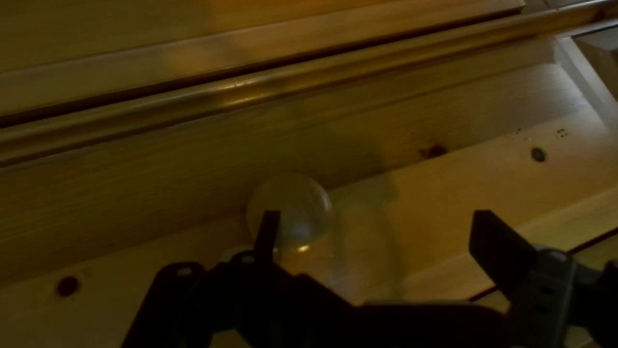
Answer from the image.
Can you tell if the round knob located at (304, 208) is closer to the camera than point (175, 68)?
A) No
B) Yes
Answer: B
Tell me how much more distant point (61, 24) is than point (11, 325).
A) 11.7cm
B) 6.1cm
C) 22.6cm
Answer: B
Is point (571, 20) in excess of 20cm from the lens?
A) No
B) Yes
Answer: B
